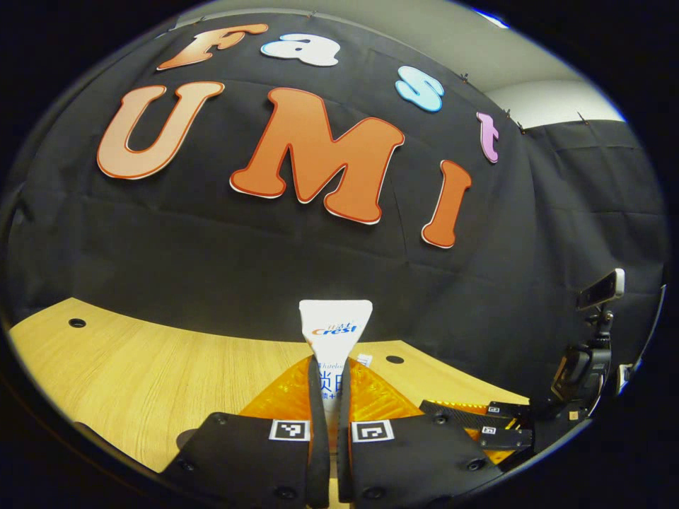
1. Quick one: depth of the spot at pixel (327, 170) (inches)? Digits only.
19.5
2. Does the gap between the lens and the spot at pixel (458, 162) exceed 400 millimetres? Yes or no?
yes
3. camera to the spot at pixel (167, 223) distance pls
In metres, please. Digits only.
0.385
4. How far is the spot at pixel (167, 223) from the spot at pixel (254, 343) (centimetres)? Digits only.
42.1
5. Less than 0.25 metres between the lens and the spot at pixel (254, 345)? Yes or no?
no
